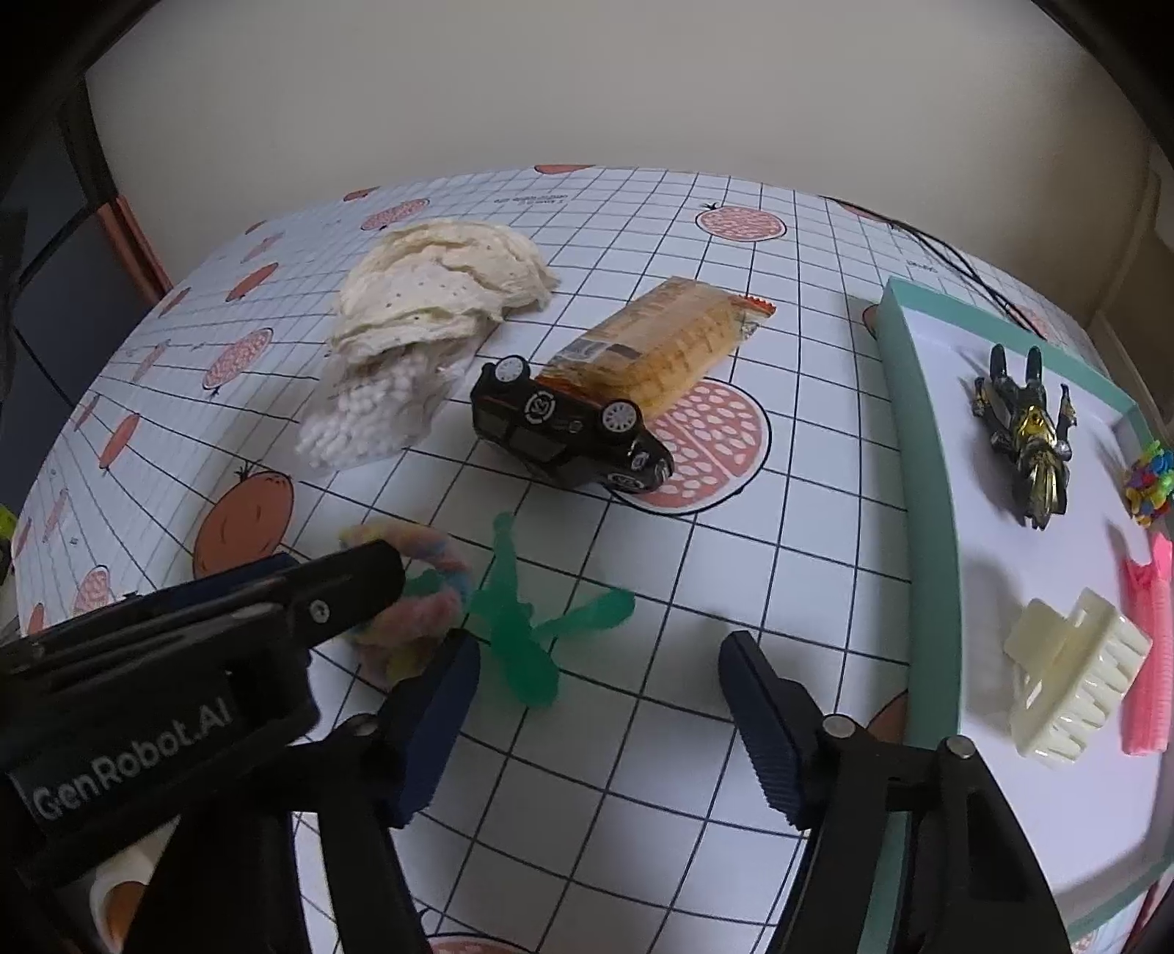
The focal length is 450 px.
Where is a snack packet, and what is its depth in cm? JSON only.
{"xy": [661, 346], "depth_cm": 14.8}
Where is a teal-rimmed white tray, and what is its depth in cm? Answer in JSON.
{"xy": [918, 470], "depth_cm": 13.2}
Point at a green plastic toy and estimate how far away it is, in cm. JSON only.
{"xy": [524, 627], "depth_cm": 12.9}
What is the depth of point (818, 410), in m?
0.165
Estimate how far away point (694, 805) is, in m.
0.102
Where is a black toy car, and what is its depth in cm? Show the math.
Location: (569, 426)
Edges: (552, 480), (586, 397)
Apparent size = √((586 - 552)² + (480 - 397)²) = 90 px
Real size ≈ 2.8 cm
Distance = focal length × real size / apparent size = 450 × 2.8 / 90 = 14.0 cm
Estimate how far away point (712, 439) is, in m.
0.161
